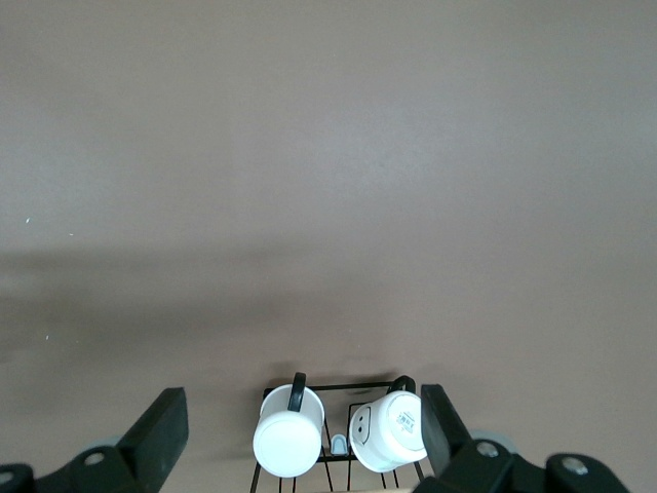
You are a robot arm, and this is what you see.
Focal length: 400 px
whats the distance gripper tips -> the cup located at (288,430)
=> About 37.3 centimetres.
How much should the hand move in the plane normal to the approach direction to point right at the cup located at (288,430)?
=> 3.9 centimetres left, 20.6 centimetres down.
